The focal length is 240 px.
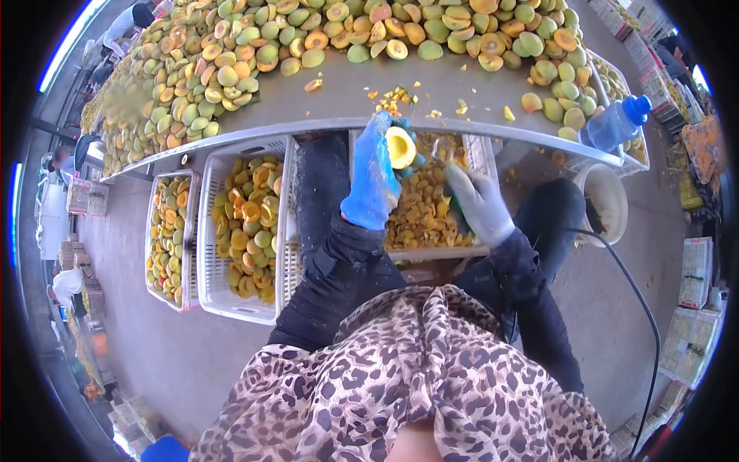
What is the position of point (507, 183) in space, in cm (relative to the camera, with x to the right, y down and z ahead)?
(47.9, -16.2, 75.4)

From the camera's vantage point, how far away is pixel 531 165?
0.75m

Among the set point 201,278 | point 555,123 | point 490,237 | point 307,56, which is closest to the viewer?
point 490,237

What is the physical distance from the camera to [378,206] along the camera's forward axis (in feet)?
0.87

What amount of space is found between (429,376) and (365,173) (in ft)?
0.69

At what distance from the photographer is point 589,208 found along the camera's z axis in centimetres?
55.8

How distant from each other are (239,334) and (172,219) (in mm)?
589

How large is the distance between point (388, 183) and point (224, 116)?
556 mm

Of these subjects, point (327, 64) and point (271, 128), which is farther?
point (327, 64)

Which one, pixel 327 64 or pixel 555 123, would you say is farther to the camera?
pixel 327 64

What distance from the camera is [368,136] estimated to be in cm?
25.6

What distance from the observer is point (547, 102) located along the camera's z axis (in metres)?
0.37

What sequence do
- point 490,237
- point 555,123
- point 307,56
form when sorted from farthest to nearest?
1. point 307,56
2. point 555,123
3. point 490,237

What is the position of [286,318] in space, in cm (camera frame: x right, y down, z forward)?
(-11.4, 11.5, 27.3)

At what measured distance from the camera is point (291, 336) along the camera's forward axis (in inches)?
10.22

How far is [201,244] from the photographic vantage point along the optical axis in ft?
1.98

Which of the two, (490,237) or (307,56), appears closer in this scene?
(490,237)

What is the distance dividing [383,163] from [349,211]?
0.07 metres

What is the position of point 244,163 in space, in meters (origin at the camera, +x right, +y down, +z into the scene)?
(-0.420, -0.209, 0.662)

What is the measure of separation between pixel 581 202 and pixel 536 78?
0.30 metres

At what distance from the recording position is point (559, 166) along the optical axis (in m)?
0.72

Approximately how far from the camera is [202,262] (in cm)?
59.9

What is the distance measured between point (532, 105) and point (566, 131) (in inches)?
3.80
